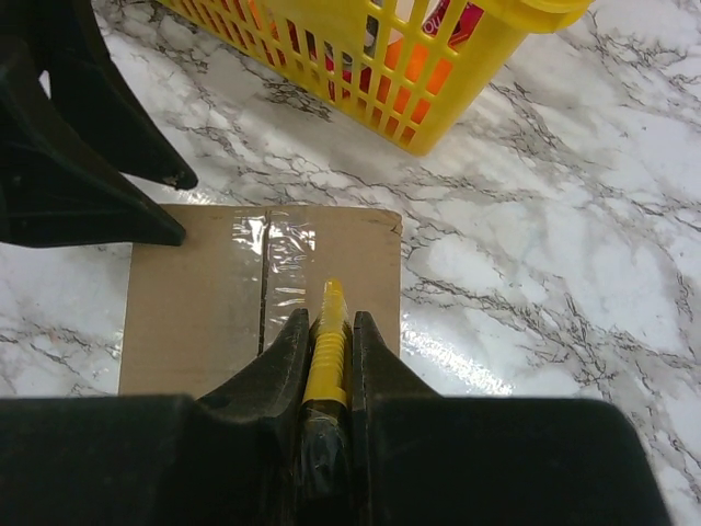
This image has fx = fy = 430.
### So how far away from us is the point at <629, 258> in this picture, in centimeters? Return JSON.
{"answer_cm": 37.4}

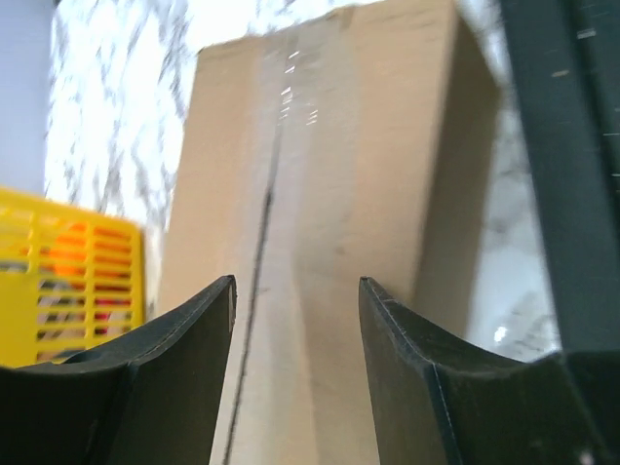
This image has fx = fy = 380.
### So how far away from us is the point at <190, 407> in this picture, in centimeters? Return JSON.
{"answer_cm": 9.5}

